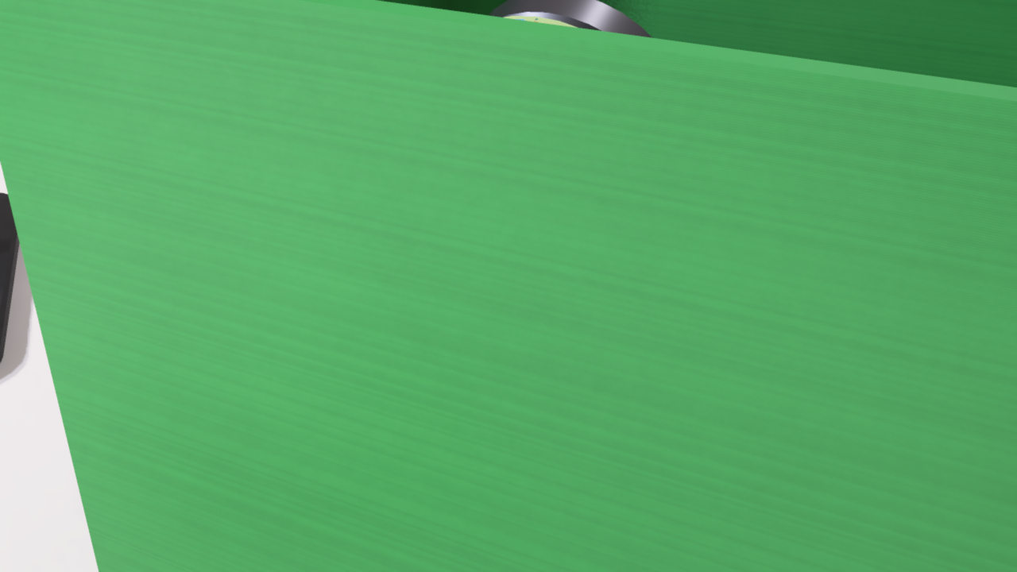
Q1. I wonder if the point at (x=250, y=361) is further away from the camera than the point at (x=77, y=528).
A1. No.

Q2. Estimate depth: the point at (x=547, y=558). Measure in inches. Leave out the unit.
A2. 7.4

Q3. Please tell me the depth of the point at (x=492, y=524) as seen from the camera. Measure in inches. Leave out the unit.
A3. 7.5

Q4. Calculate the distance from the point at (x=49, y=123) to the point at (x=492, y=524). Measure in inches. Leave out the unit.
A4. 4.7

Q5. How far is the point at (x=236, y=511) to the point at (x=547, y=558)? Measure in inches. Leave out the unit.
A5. 3.1

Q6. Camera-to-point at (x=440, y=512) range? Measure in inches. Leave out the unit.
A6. 7.7

